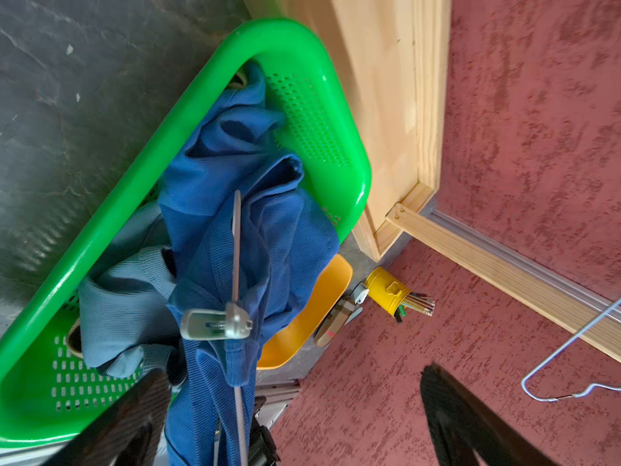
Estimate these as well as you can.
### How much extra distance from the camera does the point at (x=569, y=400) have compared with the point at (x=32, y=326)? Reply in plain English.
The extra depth of the point at (x=569, y=400) over the point at (x=32, y=326) is 51.4 cm.

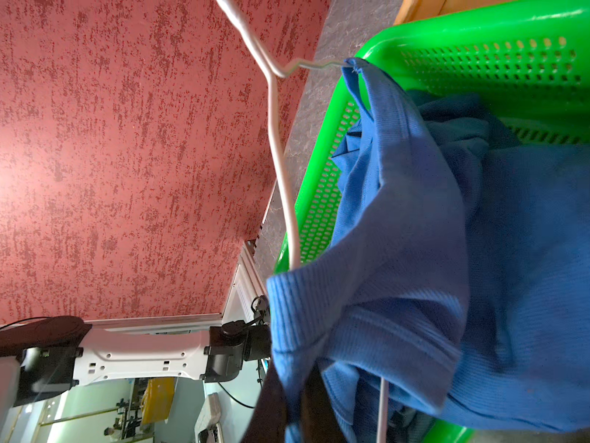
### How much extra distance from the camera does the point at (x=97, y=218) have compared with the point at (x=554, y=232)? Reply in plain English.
The extra depth of the point at (x=97, y=218) over the point at (x=554, y=232) is 42.2 cm.

